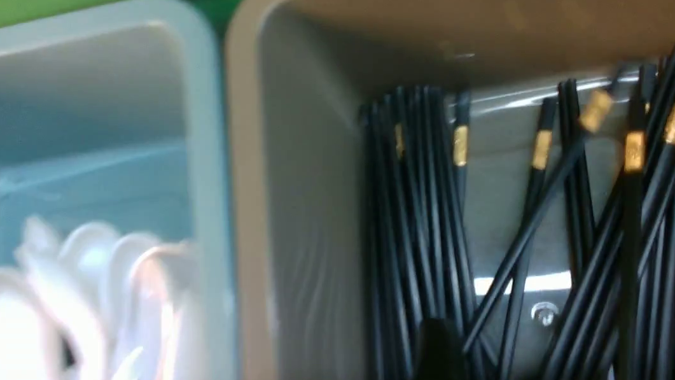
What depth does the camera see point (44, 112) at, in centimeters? 33.2 cm
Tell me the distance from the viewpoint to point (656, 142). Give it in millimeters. 267 mm
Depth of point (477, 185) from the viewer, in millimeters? 301 mm
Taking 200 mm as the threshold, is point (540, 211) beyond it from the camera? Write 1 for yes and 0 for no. 1
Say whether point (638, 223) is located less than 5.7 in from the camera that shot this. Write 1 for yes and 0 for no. 0
